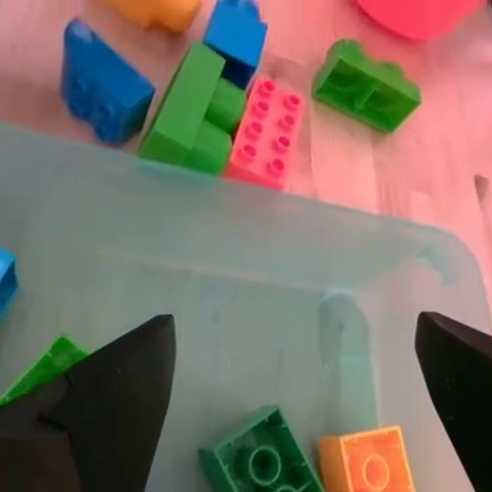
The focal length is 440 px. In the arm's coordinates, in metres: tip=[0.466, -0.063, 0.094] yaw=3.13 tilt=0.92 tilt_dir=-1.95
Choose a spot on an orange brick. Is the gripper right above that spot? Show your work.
Orange brick: pixel (366, 458)
Spot straight below the gripper: (184, 392)
Offset right in the picture ≈ 0.075 m
Offset up in the picture ≈ -0.025 m
Picture right, in the arm's axes = (cos(yaw), sin(yaw)) = (cos(3.13), sin(3.13)) = (-1.000, 0.012)
Picture up, in the arm's axes = (-sin(yaw), cos(yaw)) = (-0.012, -1.000)
Move = offset right × picture right + offset up × picture up = 0.075 × (-1.000, 0.012) + (-0.025) × (-0.012, -1.000) = (-0.075, 0.026) m
Target = tip + move = (0.466, -0.063) + (-0.075, 0.026) = (0.391, -0.037) m
Length of the move = √((-0.075)² + 0.026²) = 0.079 m
Lined up (within 0.02 m)? 0.079 ≥ 0.02, so no
